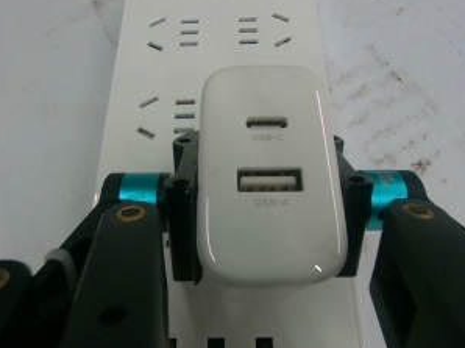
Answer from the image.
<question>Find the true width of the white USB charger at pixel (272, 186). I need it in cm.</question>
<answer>3.6</answer>
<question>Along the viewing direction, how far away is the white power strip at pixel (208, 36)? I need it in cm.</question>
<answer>14.5</answer>
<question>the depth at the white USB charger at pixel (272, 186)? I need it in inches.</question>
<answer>3.5</answer>
